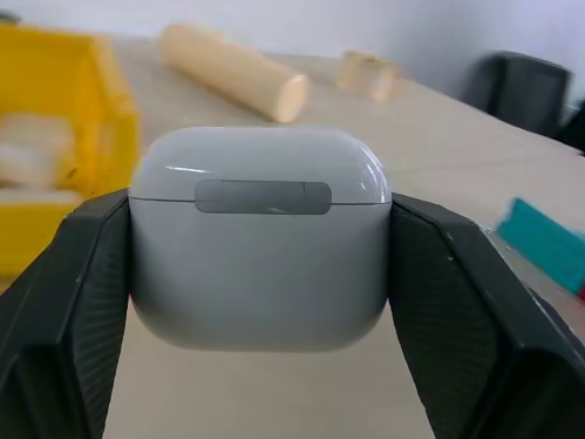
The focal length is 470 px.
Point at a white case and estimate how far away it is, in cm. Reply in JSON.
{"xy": [260, 235], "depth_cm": 8.5}
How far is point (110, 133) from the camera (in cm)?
22.5
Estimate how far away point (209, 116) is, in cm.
46.2
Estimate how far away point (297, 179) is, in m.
0.085
